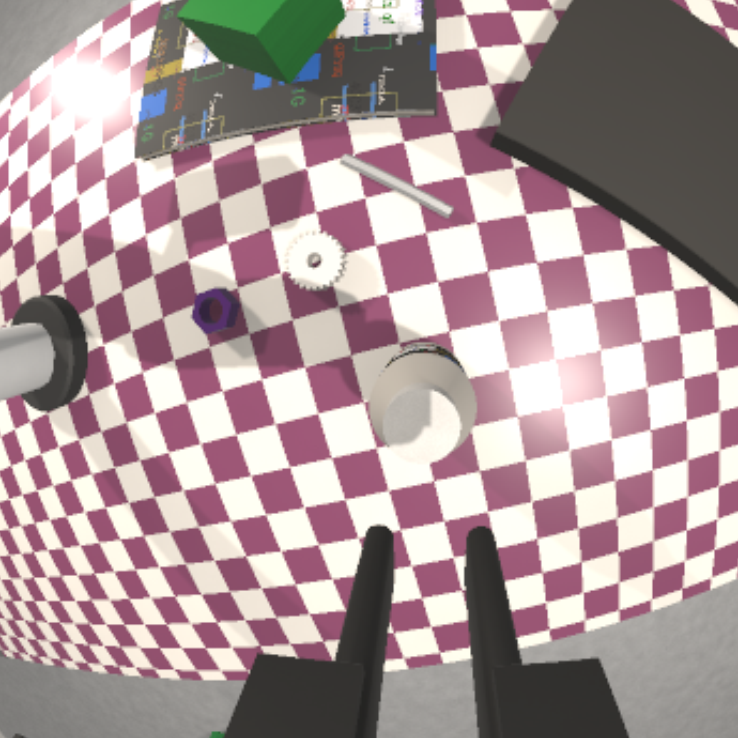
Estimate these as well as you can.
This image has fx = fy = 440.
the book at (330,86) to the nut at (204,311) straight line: 15.9 centimetres
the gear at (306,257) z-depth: 24.8 centimetres
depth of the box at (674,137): 19.3 centimetres
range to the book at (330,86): 23.2 centimetres
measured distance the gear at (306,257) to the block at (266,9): 14.6 centimetres
